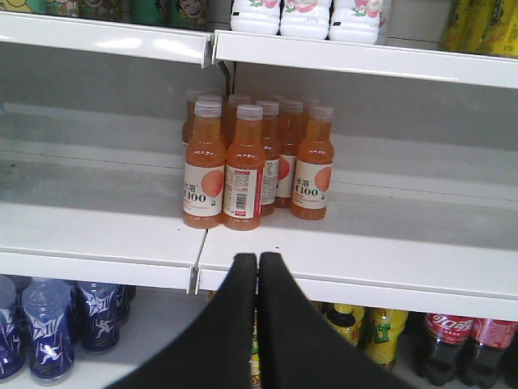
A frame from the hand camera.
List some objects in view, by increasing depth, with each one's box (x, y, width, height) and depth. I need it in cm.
1. white plastic bottle: [329, 0, 54, 44], 50.2 cm
2. white plastic bottle: [280, 0, 51, 39], 50.3 cm
3. white plastic bottle: [231, 0, 49, 35], 50.4 cm
4. yellow package: [477, 0, 41, 56], 55.8 cm
5. orange juice bottle: [183, 100, 43, 129], 60.8 cm
6. orange juice bottle: [223, 105, 42, 125], 61.4 cm
7. yellow package: [458, 0, 37, 53], 61.8 cm
8. orange juice bottle: [222, 94, 30, 53], 64.2 cm
9. dark blue bottle: [23, 277, 51, 109], 65.0 cm
10. orange juice bottle: [257, 100, 24, 116], 65.5 cm
11. orange juice bottle: [291, 106, 43, 114], 68.1 cm
12. yellow package: [439, 0, 34, 51], 71.1 cm
13. orange juice bottle: [275, 100, 28, 108], 71.7 cm
14. orange juice bottle: [182, 90, 21, 56], 72.8 cm
15. yellow package: [363, 308, 45, 62], 73.6 cm
16. dark cola bottle: [415, 314, 58, 72], 73.8 cm
17. dark cola bottle: [457, 318, 59, 71], 75.5 cm
18. dark blue bottle: [78, 281, 41, 72], 75.5 cm
19. orange juice bottle: [300, 98, 19, 41], 80.4 cm

